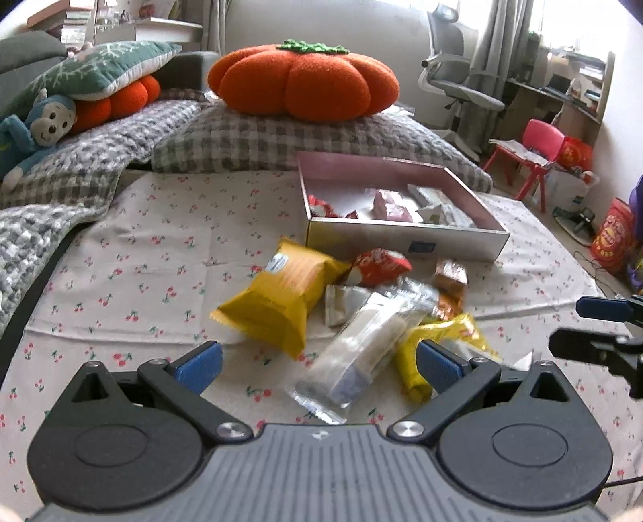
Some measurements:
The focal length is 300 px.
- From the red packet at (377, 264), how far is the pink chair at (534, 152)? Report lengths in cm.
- roughly 175.2 centimeters
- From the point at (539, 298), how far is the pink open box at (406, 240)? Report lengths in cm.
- roughly 19.8 centimeters
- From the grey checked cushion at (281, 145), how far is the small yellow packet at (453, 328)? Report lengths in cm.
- roughly 37.7 centimeters
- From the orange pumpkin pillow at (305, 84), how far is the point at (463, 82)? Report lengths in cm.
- roughly 203.7 centimeters
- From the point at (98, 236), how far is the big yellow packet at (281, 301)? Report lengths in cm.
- roughly 26.0 centimeters
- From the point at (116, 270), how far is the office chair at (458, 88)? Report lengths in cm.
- roughly 192.4 centimeters
